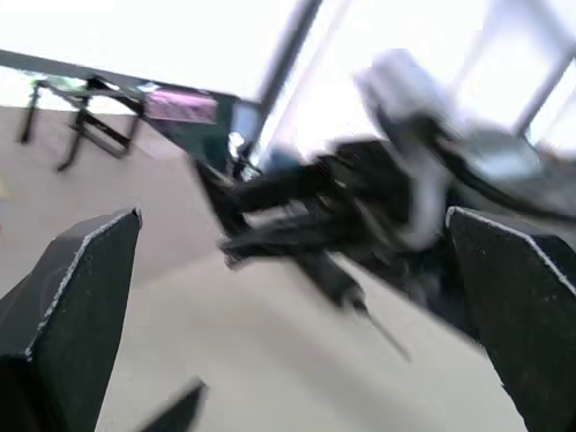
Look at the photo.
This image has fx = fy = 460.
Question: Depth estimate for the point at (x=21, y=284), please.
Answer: Roughly 6.8 centimetres.

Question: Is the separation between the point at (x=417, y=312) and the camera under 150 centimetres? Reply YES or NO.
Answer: YES.

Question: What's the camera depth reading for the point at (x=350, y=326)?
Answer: Roughly 50.2 centimetres.

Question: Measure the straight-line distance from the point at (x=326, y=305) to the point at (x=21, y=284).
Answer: Roughly 46.7 centimetres.

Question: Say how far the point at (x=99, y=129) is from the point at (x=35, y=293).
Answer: Roughly 64.2 centimetres.

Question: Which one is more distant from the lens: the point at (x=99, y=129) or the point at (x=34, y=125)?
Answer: The point at (x=99, y=129).

